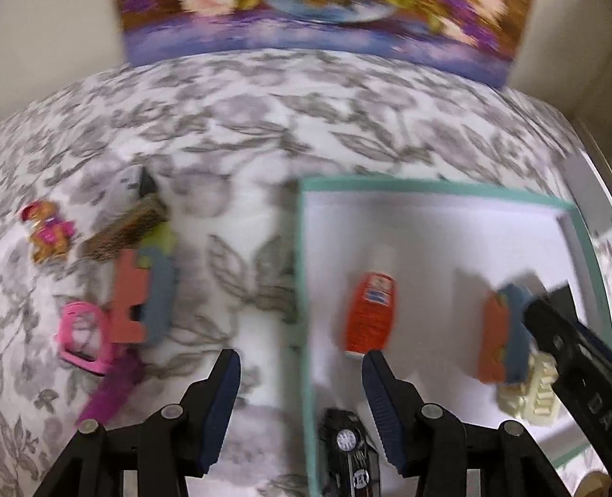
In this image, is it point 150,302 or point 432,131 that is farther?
point 432,131

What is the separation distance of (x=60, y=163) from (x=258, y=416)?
0.36 metres

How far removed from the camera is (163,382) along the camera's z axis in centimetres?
16.3

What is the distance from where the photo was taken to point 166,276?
0.18 metres

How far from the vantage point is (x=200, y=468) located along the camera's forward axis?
0.05 meters

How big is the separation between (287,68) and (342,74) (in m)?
0.07

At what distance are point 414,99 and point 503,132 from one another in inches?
4.72

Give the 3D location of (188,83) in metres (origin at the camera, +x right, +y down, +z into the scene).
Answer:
(-0.145, -0.213, 0.305)

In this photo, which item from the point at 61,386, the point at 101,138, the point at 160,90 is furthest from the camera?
the point at 160,90

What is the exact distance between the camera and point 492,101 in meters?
0.32

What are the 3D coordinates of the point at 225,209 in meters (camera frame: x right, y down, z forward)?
(-0.062, -0.031, 0.220)

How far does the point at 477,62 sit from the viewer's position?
0.31m

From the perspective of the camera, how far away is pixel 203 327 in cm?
18.0

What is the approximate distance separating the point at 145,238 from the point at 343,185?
15.1cm

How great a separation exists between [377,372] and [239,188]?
18.2cm

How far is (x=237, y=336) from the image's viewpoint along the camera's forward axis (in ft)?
0.59

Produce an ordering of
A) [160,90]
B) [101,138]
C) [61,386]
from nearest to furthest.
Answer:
[61,386]
[101,138]
[160,90]

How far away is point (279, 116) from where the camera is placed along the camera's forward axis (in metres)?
0.27

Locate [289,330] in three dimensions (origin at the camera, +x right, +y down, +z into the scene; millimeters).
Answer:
(-11, 53, 182)

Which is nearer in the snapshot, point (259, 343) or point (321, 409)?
point (321, 409)

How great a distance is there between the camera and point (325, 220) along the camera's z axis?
0.702 ft

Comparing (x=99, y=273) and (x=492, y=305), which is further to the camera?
(x=99, y=273)

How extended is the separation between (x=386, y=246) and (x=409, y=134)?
0.14 meters
